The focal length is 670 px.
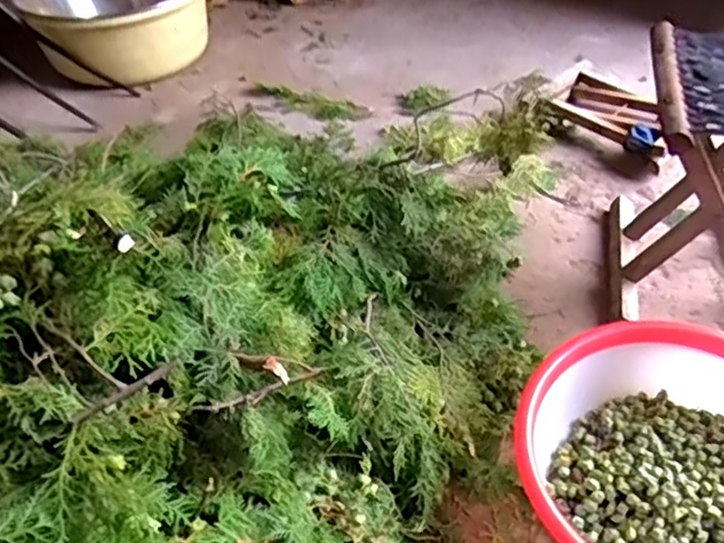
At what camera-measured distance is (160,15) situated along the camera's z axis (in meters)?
1.534

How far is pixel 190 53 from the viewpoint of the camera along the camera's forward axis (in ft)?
5.380

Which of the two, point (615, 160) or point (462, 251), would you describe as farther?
point (615, 160)

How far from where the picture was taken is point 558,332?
3.253 ft

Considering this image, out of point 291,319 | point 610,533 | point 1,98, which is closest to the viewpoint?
point 610,533

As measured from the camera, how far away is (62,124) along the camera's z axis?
1.497 meters

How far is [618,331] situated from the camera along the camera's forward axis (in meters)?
0.824

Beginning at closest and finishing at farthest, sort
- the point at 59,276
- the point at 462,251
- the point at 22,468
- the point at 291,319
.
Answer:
the point at 22,468 < the point at 59,276 < the point at 291,319 < the point at 462,251

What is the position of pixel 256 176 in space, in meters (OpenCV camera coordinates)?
(-0.148, -0.133, 0.994)

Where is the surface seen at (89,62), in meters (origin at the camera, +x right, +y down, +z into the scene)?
(-0.581, -0.441, 1.543)

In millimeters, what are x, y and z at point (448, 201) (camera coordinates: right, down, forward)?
(161, -125, 1236)

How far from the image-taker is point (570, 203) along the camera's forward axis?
1.239 meters

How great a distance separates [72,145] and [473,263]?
865 mm

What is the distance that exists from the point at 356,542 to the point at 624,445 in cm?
36.5

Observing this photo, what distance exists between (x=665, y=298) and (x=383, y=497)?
0.598 m

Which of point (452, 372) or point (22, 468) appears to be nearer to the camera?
point (22, 468)

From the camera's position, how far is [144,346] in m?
0.596

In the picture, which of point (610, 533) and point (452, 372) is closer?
point (610, 533)

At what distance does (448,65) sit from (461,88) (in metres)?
0.062

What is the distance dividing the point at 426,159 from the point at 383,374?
62.6 centimetres

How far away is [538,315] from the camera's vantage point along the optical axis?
3.391ft

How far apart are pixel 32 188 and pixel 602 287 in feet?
3.083

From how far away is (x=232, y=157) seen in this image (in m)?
1.010
